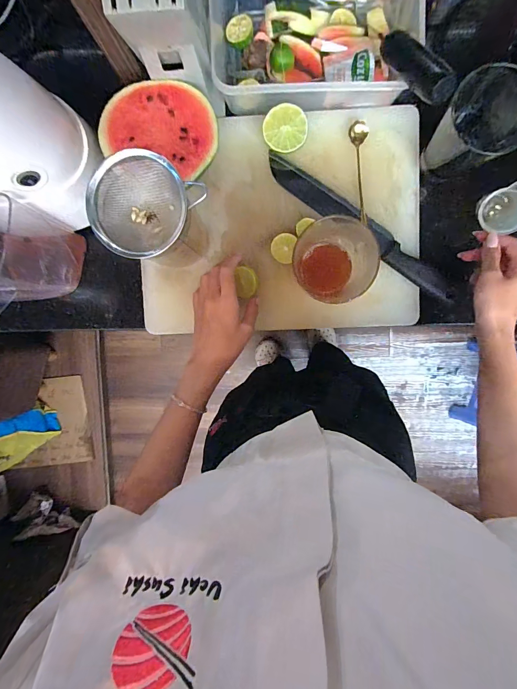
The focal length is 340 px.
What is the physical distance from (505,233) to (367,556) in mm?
419

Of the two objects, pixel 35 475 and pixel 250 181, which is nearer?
pixel 250 181

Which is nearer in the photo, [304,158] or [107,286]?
[304,158]

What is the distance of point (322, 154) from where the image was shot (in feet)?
1.565

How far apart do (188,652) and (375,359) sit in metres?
1.289

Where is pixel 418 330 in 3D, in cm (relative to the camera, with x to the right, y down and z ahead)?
(61.5, -5.3, 131.4)

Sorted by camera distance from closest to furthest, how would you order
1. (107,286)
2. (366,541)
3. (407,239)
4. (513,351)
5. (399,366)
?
1. (366,541)
2. (513,351)
3. (407,239)
4. (107,286)
5. (399,366)

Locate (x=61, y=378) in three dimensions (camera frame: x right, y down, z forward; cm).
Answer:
(-71.9, 12.5, 125.0)

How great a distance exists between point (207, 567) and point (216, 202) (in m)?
0.432

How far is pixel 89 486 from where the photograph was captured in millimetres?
1333

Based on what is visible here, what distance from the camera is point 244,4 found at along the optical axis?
1.527 ft

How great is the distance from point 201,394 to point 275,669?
0.937ft

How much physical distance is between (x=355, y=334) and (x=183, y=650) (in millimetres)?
1246

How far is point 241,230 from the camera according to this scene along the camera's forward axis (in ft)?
1.600

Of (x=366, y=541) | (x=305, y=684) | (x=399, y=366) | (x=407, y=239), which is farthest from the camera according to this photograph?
(x=399, y=366)

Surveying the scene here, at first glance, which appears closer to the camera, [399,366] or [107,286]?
[107,286]

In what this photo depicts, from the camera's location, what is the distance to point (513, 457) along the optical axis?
36.9cm

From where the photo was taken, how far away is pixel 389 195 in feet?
1.564

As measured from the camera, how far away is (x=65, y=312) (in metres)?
0.516

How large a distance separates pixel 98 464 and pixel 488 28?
1607 millimetres

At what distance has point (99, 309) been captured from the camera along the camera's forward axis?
0.532 meters

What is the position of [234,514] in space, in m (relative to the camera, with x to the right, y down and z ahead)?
(-0.016, 0.115, 0.231)

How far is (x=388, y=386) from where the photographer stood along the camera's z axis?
4.514ft
